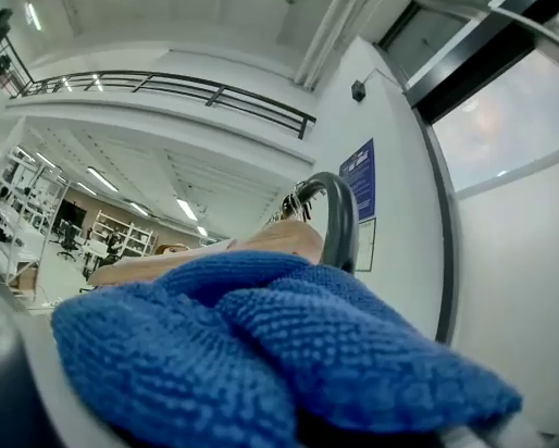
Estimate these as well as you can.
[INFO] distance from camera to the spot at pixel (274,248): 19cm
[INFO] camera depth of the spot at pixel (185,108): 138cm
[INFO] greater camera distance (the spot at pixel (231,199), the spot at pixel (176,233)): the spot at pixel (176,233)
[INFO] distance camera to the spot at pixel (303,100): 251cm
[INFO] deeper object, the spot at pixel (274,165) vs the spot at pixel (337,221): the spot at pixel (274,165)
[INFO] measured distance the spot at pixel (185,108) to the spot at pixel (274,165): 115cm
[INFO] the spot at pixel (231,199) → the spot at pixel (303,100) length: 224cm
